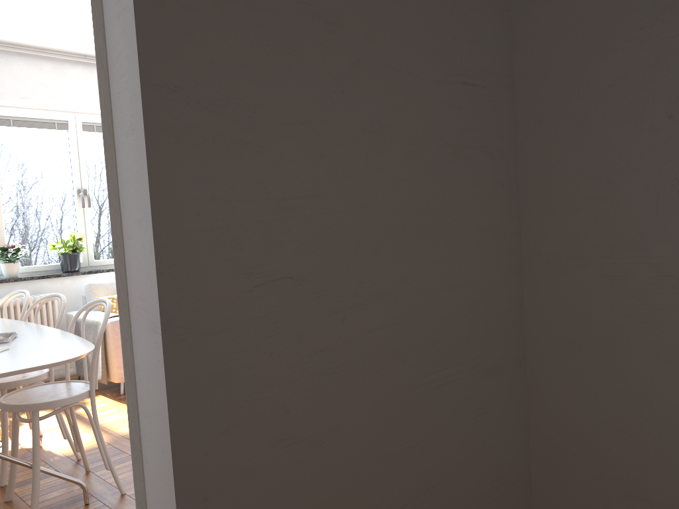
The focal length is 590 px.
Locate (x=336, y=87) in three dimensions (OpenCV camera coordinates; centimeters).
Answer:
(-1, -35, 115)

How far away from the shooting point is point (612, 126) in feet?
4.79

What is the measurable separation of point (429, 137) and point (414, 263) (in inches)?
11.7

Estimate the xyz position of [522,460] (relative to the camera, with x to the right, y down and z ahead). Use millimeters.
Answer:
(519, 558, 1670)

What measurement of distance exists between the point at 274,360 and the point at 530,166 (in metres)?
0.97

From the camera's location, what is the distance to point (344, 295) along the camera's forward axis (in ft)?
3.83

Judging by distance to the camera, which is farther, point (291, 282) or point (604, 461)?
point (604, 461)

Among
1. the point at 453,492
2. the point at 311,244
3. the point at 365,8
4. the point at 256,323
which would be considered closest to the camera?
the point at 256,323

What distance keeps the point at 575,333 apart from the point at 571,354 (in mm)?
61

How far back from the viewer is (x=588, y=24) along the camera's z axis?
1478 millimetres

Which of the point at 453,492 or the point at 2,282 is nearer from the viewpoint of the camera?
the point at 453,492

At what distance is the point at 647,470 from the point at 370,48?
1225 mm

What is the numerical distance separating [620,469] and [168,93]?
1413 millimetres

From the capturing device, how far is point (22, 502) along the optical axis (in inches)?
109

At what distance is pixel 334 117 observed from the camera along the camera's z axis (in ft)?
3.76

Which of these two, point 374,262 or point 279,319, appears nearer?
point 279,319

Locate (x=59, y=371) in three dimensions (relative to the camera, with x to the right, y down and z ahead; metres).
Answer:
(-2.52, 0.96, 5.28)

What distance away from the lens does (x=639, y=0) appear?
1.39m

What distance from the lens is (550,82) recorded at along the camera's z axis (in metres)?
1.56

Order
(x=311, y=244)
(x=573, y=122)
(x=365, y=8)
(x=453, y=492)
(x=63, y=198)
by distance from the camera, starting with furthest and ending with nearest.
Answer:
(x=63, y=198)
(x=573, y=122)
(x=453, y=492)
(x=365, y=8)
(x=311, y=244)

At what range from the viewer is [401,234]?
4.24 ft

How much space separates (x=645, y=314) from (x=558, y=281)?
23cm

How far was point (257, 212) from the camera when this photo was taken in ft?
3.34
